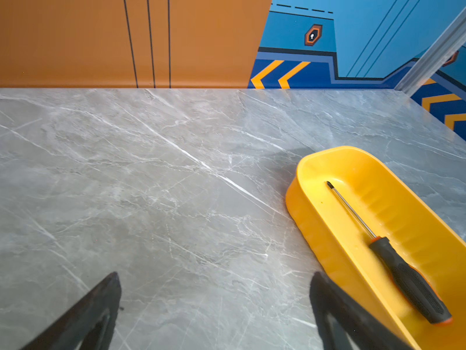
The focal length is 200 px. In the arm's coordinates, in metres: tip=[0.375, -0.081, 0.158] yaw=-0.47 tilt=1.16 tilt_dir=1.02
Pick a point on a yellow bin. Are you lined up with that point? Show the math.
Yellow bin: at (389, 207)
Where the gripper would land if lowered vertically: (193, 317)
Offset right in the picture ≈ 0.288 m
Offset up in the picture ≈ 0.128 m
Picture right, in the arm's axes = (cos(yaw), sin(yaw)) = (cos(-0.47), sin(-0.47)) = (0.892, -0.453)
Picture up, in the arm's axes = (-sin(yaw), cos(yaw)) = (0.453, 0.892)
Move = offset right × picture right + offset up × picture up = 0.288 × (0.892, -0.453) + 0.128 × (0.453, 0.892) = (0.315, -0.016) m
Goal = tip + move = (0.375, -0.081) + (0.315, -0.016) = (0.690, -0.097) m
Distance to move = √(0.315² + (-0.016)²) = 0.315 m
Lined up (within 0.02 m)? 0.315 ≥ 0.02, so no
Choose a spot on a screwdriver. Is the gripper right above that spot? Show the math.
Screwdriver: at (411, 282)
Where the gripper would land if lowered vertically: (193, 317)
Offset right in the picture ≈ 0.268 m
Offset up in the picture ≈ 0.033 m
Picture right, in the arm's axes = (cos(yaw), sin(yaw)) = (cos(-0.47), sin(-0.47)) = (0.892, -0.453)
Picture up, in the arm's axes = (-sin(yaw), cos(yaw)) = (0.453, 0.892)
Move = offset right × picture right + offset up × picture up = 0.268 × (0.892, -0.453) + 0.033 × (0.453, 0.892) = (0.254, -0.092) m
Goal = tip + move = (0.375, -0.081) + (0.254, -0.092) = (0.629, -0.173) m
Distance to move = √(0.254² + (-0.092)²) = 0.270 m
Lined up (within 0.02 m)? 0.270 ≥ 0.02, so no
